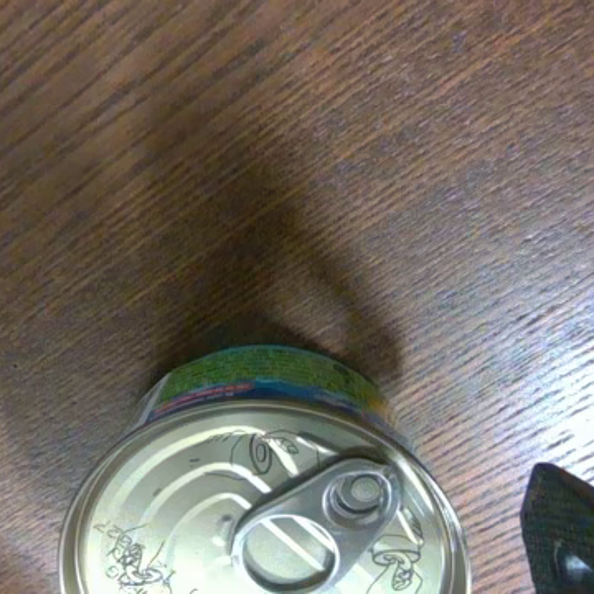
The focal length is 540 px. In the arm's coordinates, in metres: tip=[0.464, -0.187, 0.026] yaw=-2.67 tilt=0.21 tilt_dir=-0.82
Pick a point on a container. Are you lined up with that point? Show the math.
Container: at (258, 494)
Going straight down, the gripper lands at: (249, 491)
Error right in the image ≈ 0.002 m
Error up in the image ≈ -0.001 m
Image right, in the arm's axes = (cos(yaw), sin(yaw)) = (cos(-2.67), sin(-2.67)) = (-0.891, -0.454)
Image up, in the arm's axes = (-sin(yaw), cos(yaw)) = (0.454, -0.891)
Move = error right × image right + error up × image up = 0.002 × (-0.891, -0.454) + (-0.001) × (0.454, -0.891) = (-0.002, 0.000) m
New position = tip + move = (0.464, -0.187) + (-0.002, 0.000) = (0.462, -0.187) m
Length of the move = √((-0.002)² + 0.000²) = 0.002 m
Lined up (within 0.02 m)? 0.002 < 0.02, so yes
